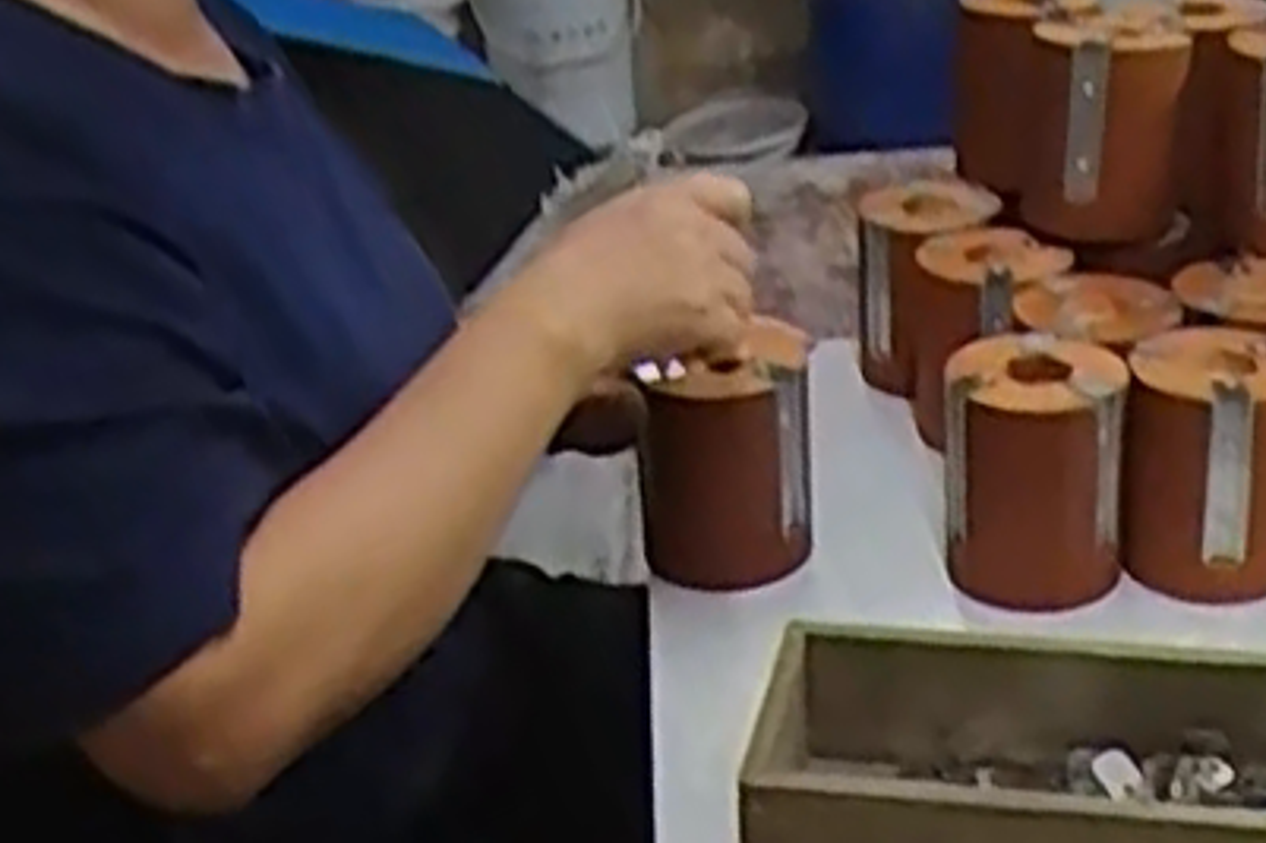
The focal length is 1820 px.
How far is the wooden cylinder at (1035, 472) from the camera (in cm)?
80.5
